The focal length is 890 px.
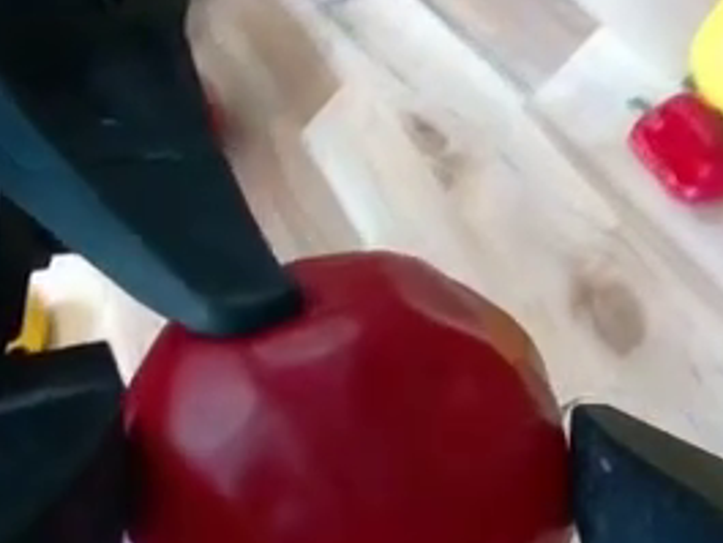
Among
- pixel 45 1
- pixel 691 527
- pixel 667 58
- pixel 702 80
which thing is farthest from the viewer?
pixel 667 58

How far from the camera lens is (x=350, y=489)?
0.313ft

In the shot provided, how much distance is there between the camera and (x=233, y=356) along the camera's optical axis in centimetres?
10.2

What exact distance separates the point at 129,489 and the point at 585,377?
22.3 cm

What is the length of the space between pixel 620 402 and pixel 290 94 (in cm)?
25.9

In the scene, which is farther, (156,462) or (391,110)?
(391,110)

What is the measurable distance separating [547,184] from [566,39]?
0.063m

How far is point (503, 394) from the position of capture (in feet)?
0.344

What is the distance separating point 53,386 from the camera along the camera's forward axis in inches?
6.49

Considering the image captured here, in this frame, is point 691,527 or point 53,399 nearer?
point 691,527

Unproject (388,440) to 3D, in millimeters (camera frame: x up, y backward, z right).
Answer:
(-19, -97, 3)

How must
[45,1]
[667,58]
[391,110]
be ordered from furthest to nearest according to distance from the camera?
[391,110] → [667,58] → [45,1]

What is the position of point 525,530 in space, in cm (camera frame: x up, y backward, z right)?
(-3.0, -10.3, 1.9)

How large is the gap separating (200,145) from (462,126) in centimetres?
26.6

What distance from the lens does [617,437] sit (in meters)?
0.097

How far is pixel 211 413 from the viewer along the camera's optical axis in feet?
0.323

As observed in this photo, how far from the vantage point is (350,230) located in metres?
0.403

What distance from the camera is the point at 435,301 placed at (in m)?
0.110

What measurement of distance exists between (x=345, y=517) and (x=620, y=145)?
25.6 centimetres

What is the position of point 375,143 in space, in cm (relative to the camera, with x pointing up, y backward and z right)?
(5.9, -41.3, 0.5)

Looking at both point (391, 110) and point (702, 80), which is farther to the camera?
point (391, 110)

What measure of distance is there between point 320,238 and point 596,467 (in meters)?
0.320

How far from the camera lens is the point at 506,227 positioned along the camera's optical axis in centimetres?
34.5
